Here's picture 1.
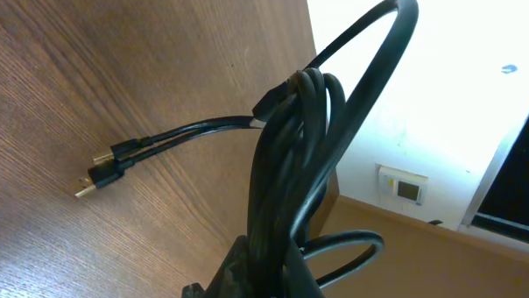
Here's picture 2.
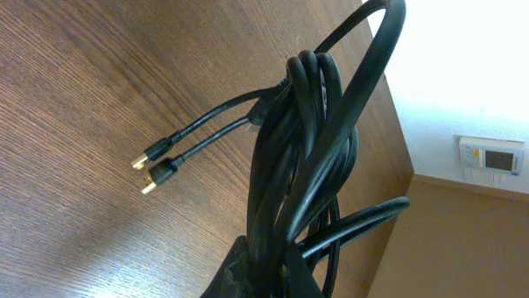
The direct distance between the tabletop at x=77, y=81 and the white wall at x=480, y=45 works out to 60.4 cm.
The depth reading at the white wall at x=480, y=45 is 48.8 cm.
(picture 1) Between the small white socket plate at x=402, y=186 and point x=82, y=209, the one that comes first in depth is point x=82, y=209.
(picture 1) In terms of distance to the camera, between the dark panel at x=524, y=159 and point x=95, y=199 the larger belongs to the dark panel at x=524, y=159.
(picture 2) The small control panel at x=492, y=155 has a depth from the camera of 68.2 cm.
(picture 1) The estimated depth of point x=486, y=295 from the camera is 72.4 cm.
